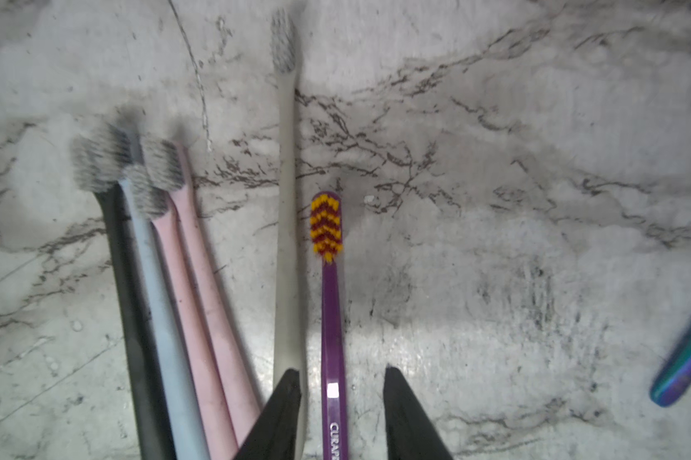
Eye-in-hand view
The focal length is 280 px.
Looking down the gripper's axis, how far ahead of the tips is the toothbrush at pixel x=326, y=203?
5.1 cm
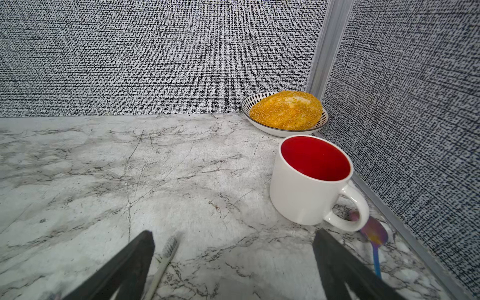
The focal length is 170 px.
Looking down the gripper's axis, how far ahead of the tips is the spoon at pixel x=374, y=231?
8.0 cm
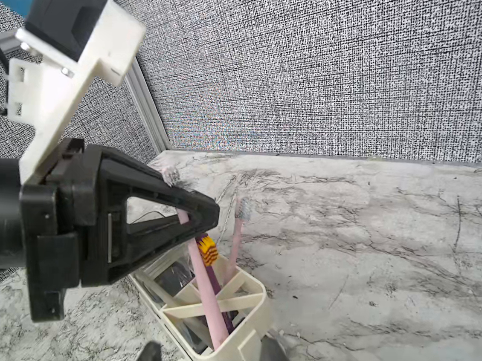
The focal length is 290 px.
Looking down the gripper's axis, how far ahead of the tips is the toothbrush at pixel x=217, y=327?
9.0 cm
